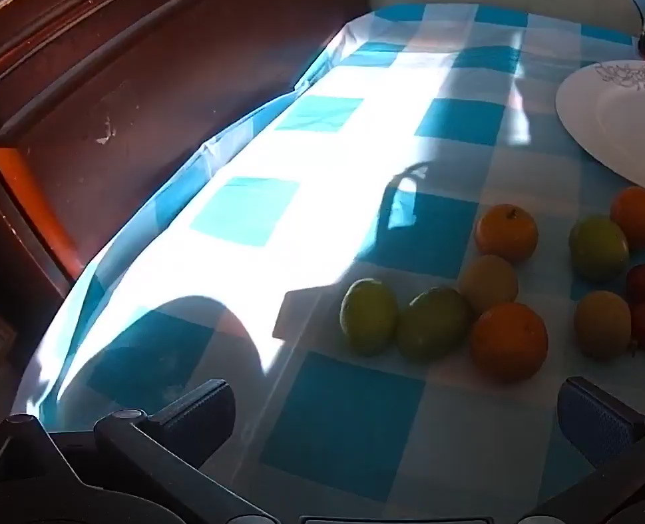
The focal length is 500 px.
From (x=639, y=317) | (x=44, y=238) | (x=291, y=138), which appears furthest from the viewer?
(x=291, y=138)

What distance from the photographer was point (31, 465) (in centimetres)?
7.9

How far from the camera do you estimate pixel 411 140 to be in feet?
1.05

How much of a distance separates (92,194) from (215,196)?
0.287 feet

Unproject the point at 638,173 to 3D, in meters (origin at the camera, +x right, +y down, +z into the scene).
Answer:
(0.179, -0.052, 0.241)

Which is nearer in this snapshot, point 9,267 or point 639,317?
point 639,317

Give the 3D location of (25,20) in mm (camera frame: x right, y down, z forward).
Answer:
(-137, -105, 174)

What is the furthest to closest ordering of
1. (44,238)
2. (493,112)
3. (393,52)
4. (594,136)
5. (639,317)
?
(393,52) → (493,112) → (594,136) → (44,238) → (639,317)

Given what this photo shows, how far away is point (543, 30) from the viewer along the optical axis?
420 mm

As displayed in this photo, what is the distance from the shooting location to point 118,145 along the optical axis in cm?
26.8

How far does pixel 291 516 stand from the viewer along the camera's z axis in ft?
0.58

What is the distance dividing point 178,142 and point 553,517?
12.08 inches

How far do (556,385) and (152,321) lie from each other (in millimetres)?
202

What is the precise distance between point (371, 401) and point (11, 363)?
0.33 m

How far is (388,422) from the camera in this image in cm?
19.6

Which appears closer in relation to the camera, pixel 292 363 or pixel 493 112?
pixel 292 363

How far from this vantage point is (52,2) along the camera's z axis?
183mm

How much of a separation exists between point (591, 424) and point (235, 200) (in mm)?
256

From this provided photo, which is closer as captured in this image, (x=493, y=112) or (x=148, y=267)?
(x=148, y=267)

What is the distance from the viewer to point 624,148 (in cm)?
26.8

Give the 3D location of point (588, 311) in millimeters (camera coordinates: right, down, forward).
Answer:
(110, 21, 185)

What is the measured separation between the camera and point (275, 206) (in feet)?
0.99

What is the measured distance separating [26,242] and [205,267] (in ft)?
0.34
